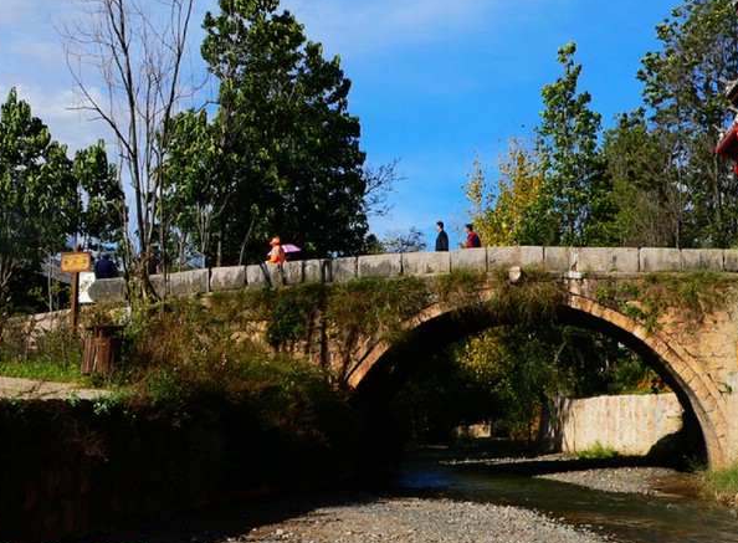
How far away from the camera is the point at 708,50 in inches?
1291

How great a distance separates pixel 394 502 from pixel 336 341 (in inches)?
187

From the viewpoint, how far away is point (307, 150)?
30589 millimetres

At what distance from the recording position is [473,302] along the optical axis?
19.1 meters

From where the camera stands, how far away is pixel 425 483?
2032cm

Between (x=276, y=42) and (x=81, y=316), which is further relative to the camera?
(x=276, y=42)

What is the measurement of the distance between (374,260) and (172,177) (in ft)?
34.0

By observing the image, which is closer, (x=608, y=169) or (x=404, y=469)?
(x=404, y=469)

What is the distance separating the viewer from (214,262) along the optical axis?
29801 mm

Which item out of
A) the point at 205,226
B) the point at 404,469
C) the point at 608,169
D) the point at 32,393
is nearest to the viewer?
the point at 32,393

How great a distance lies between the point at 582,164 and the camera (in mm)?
32026

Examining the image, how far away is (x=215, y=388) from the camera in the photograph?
1405cm

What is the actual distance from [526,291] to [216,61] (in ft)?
46.4

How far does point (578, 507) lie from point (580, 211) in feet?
57.7

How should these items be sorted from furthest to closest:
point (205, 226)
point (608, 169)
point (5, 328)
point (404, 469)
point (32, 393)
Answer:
point (608, 169) → point (205, 226) → point (404, 469) → point (5, 328) → point (32, 393)

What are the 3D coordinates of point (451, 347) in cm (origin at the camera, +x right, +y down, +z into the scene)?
(266, 243, 3425)

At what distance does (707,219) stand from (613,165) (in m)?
5.08

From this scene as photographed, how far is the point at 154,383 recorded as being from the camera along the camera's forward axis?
12604 mm

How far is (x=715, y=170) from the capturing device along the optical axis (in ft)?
110

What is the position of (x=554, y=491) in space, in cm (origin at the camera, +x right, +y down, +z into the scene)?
(320, 378, 1832)

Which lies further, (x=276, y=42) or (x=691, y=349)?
(x=276, y=42)

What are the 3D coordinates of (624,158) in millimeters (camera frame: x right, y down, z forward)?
(9143, -4047, 37698)

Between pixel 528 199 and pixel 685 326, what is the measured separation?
16.1 meters
